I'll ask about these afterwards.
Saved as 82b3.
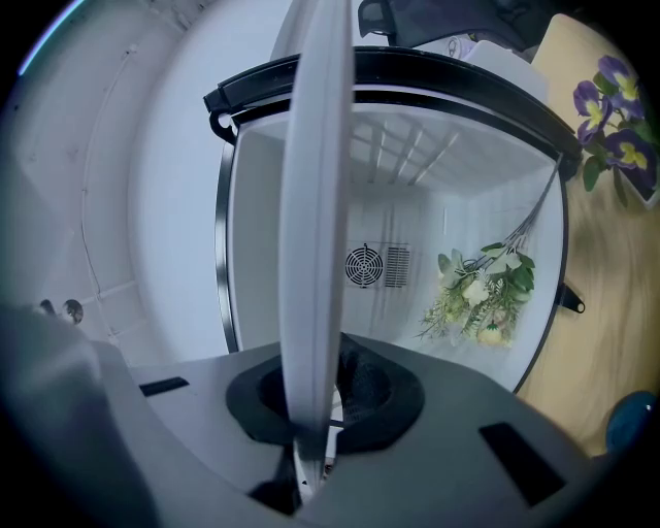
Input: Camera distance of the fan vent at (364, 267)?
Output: 33.7 cm
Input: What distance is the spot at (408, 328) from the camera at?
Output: 34.6 cm
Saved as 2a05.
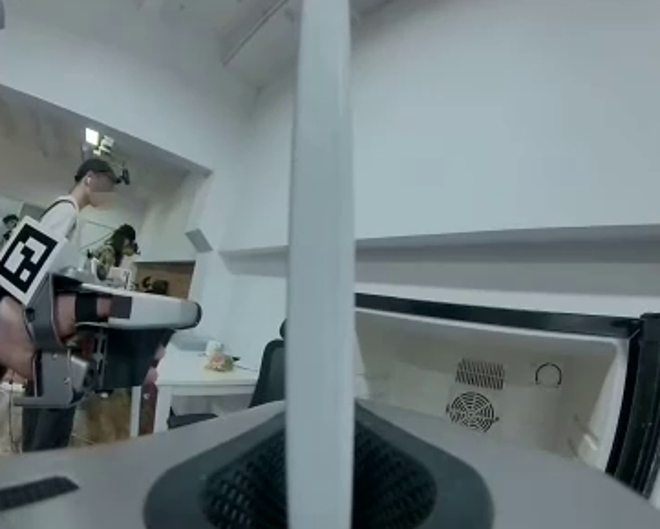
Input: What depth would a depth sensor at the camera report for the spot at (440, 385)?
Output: 47.4 cm
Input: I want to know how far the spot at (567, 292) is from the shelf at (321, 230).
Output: 86.1 cm
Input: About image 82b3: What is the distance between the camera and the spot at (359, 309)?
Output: 35.6 cm
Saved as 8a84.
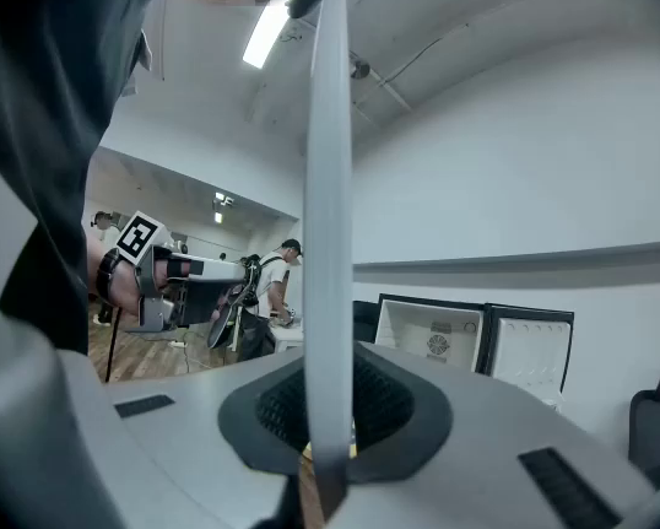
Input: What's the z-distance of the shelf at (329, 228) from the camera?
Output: 6.8 cm
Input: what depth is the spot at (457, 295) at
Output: 93.7 cm
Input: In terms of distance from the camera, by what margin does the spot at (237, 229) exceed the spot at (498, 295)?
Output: 362.5 cm
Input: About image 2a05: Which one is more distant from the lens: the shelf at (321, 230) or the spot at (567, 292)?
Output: the spot at (567, 292)
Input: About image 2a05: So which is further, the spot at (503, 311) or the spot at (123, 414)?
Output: the spot at (123, 414)
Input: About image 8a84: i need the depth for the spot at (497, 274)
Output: 76.2 cm
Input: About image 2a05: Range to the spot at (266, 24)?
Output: 161.6 cm
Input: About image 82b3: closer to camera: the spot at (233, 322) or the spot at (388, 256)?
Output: the spot at (233, 322)
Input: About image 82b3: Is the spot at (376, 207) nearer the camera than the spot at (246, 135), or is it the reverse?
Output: the spot at (246, 135)
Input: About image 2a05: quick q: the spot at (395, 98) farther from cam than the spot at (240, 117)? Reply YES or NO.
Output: NO
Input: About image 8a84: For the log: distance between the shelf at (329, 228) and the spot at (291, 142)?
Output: 305.5 cm
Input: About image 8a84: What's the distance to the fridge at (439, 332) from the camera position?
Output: 66.2 cm
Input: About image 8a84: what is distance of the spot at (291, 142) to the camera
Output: 244.2 cm
